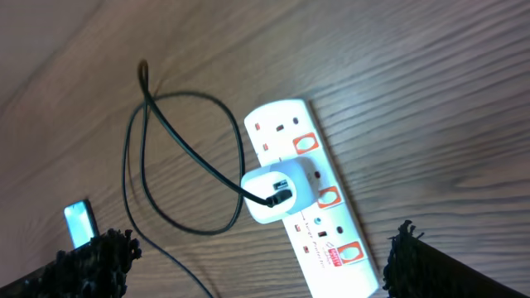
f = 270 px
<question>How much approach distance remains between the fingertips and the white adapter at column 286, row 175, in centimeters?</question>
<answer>Estimated 12.6 cm.</answer>
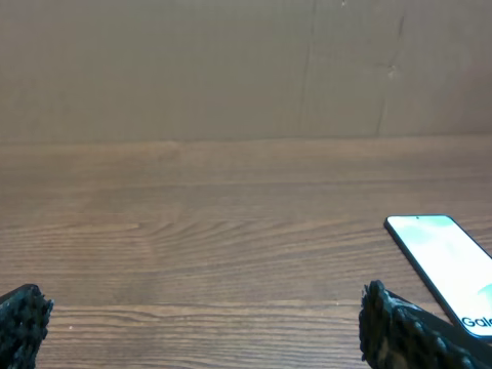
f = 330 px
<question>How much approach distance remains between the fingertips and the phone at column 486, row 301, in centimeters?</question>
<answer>Estimated 13.9 cm.</answer>
